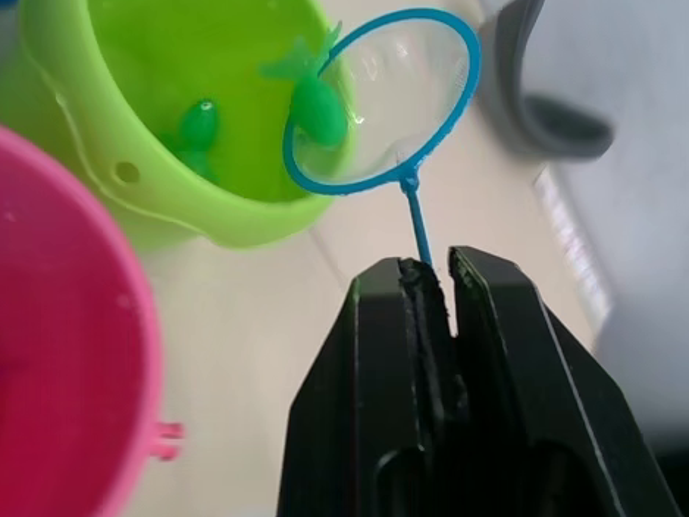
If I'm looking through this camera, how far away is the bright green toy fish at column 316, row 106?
202 millimetres

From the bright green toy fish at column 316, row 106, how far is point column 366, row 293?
139 millimetres

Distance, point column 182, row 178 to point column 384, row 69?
81 millimetres

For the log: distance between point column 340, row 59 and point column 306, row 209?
55 millimetres

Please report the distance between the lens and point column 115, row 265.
155 millimetres

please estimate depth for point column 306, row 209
202 millimetres

